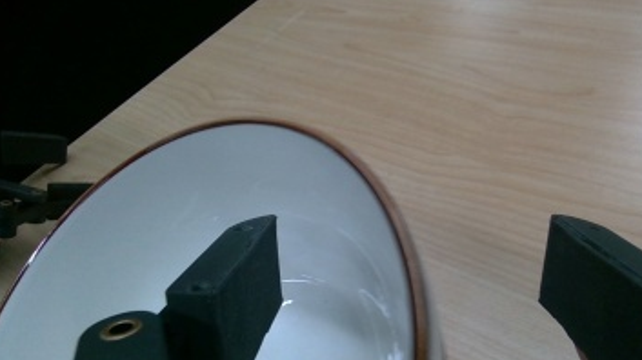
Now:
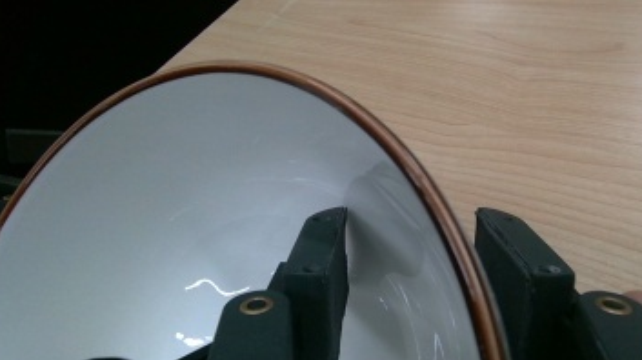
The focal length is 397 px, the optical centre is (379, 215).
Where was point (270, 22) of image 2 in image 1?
[267, 40]
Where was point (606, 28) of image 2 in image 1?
[580, 72]
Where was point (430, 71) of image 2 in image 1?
[417, 101]
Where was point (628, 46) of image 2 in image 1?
[598, 91]
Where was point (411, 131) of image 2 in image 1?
[396, 158]
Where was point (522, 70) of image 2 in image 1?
[502, 106]
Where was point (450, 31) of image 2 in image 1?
[438, 63]
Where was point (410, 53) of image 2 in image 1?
[399, 82]
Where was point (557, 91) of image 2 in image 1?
[532, 129]
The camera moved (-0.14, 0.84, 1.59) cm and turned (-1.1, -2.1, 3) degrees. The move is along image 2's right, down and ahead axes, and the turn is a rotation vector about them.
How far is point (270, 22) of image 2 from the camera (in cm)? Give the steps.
In image 1: (267, 40)
Lens distortion: small
With the camera's turn undone = (267, 40) rotated by (1.1, 2.1, -3) degrees = (273, 38)
Parallax in y = 38 − 22 = 16 px
Pixels from centre = 38 − 215 = -177 px
Depth = (focal length × move down − pixels from centre × move ahead) ÷ parallax = (397 × 0.84 − (-177) × 1.59) ÷ 16 = (333.48 − (-281.43)) ÷ 16 = 614.91 ÷ 16 = 38.4 cm
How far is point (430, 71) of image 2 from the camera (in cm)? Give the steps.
In image 1: (417, 101)
Lens distortion: small
With the camera's turn undone = (417, 101) rotated by (1.1, 2.1, -3) degrees = (426, 90)
Parallax in y = 90 − 71 = 19 px
Pixels from centre = 90 − 215 = -125 px
Depth = (focal length × move down − pixels from centre × move ahead) ÷ parallax = (397 × 0.84 − (-125) × 1.59) ÷ 19 = (333.48 − (-198.75)) ÷ 19 = 532.23 ÷ 19 = 28.0 cm
